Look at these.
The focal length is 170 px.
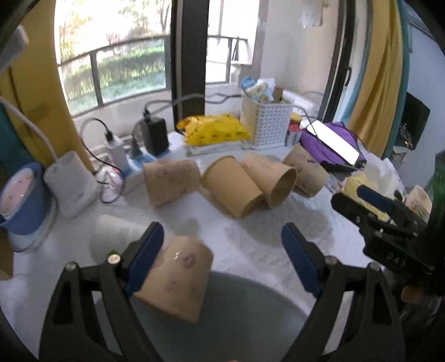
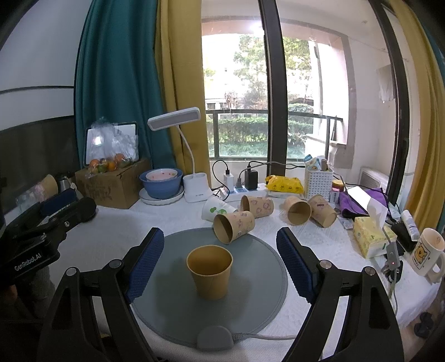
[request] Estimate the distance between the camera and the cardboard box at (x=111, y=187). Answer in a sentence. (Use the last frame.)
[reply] Relative to the camera, the cardboard box at (x=111, y=187) sits at a depth of 500 mm.
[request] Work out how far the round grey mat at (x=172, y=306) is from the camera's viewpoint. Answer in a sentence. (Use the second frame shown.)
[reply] The camera sees the round grey mat at (x=172, y=306) at a depth of 225 mm.
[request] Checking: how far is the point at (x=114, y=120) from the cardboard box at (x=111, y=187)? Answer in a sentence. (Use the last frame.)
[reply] The cardboard box at (x=111, y=187) lies at a distance from the point at (x=114, y=120) of about 318 mm.
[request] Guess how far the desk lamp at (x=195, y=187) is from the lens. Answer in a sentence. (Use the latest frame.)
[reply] The distance from the camera to the desk lamp at (x=195, y=187) is 629 mm.
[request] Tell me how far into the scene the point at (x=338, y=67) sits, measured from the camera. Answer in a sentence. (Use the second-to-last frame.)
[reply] The z-distance from the camera to the point at (x=338, y=67) is 585 mm.
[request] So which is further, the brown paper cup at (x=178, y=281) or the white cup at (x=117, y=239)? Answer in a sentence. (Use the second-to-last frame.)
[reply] Of the brown paper cup at (x=178, y=281) and the white cup at (x=117, y=239), the more remote from the camera is the white cup.
